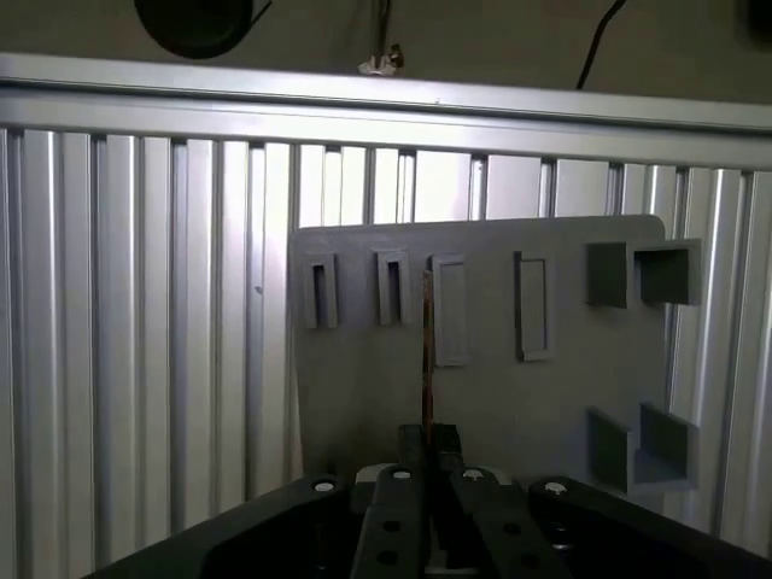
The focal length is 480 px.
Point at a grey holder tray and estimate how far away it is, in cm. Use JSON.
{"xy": [550, 310], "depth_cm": 25.2}
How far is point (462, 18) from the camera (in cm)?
103.1
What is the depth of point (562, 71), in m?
1.06
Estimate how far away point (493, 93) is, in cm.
25.5
